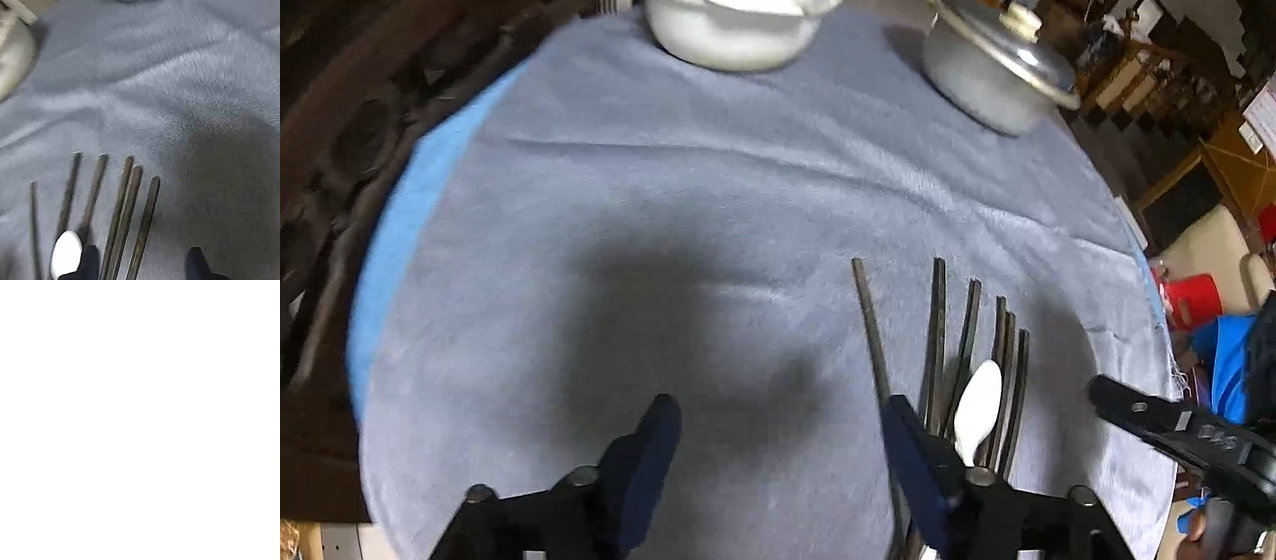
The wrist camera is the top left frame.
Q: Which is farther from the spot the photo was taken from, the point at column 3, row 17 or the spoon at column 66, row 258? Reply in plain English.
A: The point at column 3, row 17 is the farther one.
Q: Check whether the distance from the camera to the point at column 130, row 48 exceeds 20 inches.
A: no
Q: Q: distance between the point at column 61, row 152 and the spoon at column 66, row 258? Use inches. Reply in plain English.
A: Approximately 4.5 inches.
